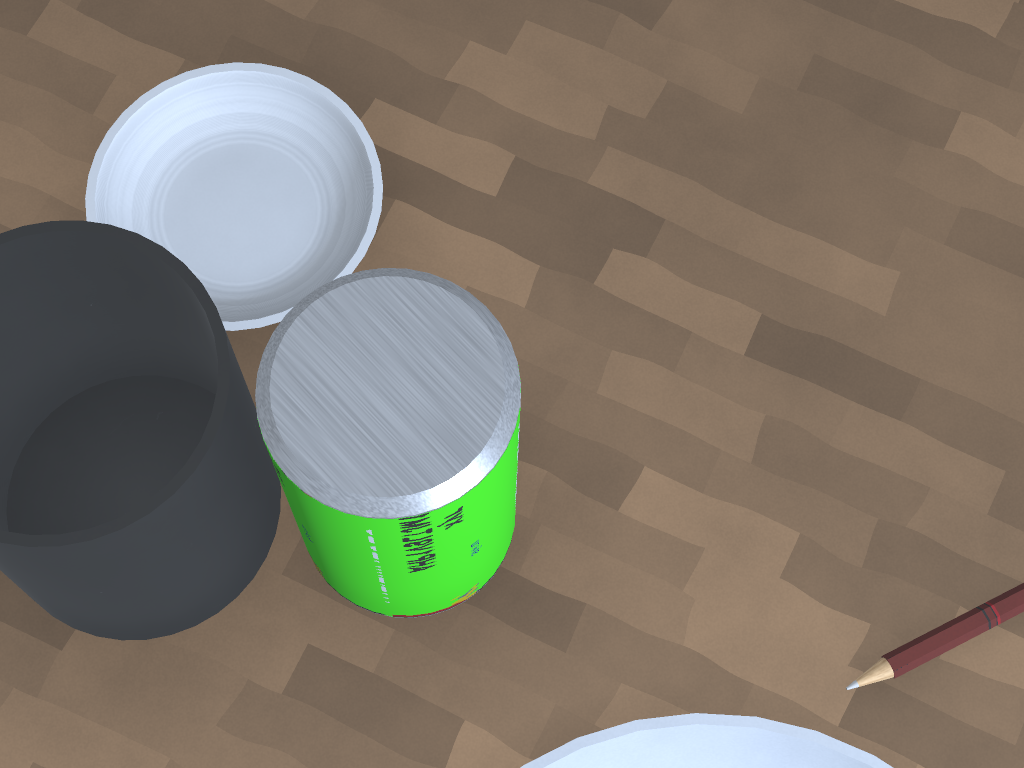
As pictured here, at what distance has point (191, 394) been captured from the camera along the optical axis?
553mm

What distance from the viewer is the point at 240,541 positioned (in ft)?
1.647

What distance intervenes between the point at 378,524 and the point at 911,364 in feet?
0.705

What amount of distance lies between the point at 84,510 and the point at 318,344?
145 millimetres

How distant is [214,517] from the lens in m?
0.467

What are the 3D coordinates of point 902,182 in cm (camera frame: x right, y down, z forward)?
(13.1, -6.8, 58.5)

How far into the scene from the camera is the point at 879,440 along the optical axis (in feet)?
1.819

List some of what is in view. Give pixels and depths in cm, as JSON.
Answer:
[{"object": "bowl", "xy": [243, 184], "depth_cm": 57.8}]

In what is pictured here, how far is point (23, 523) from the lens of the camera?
0.538 metres

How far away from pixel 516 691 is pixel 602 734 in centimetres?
5.7

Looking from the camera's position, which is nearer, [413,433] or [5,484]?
[413,433]

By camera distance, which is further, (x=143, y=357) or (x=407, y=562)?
(x=143, y=357)

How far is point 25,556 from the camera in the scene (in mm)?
435

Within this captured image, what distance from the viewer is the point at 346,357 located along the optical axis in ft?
1.416

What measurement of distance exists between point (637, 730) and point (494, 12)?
0.860 ft

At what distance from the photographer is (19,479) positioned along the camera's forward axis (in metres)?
0.543

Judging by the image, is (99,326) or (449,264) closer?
(99,326)

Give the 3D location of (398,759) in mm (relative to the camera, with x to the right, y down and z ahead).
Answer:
(-34, 112, 519)
